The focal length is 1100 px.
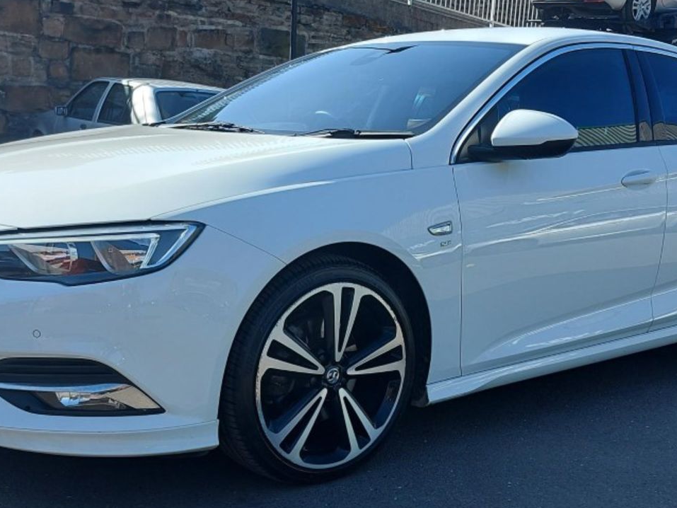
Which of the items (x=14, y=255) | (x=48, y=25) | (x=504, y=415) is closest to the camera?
(x=14, y=255)

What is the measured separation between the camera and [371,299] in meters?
3.97

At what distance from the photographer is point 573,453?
442 cm

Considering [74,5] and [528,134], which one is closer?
[528,134]

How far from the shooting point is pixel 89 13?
16951 mm

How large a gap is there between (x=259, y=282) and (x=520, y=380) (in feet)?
4.76

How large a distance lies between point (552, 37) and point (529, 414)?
1.69m

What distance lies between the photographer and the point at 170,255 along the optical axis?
136 inches

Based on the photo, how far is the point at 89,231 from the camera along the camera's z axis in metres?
3.43

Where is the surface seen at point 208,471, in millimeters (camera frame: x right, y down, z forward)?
(-480, 803, 4047)

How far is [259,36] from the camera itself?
1874 cm

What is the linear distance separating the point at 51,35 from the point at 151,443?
46.3 ft

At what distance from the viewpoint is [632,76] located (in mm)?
5202

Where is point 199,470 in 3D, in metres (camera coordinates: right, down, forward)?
(-0.51, 0.80, 4.05)

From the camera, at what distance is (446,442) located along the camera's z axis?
14.7 ft

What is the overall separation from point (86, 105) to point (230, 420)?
1003 centimetres

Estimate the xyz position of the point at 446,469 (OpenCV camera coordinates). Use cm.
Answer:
(41, 83, 416)

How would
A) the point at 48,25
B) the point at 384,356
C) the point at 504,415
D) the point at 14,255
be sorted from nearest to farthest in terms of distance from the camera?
the point at 14,255 → the point at 384,356 → the point at 504,415 → the point at 48,25

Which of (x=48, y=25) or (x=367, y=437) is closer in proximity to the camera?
(x=367, y=437)

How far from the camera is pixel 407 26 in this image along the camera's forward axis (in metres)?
20.3

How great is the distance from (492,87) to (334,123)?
65 cm

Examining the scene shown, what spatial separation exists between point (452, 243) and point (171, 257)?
3.85ft

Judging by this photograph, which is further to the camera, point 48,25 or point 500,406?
point 48,25
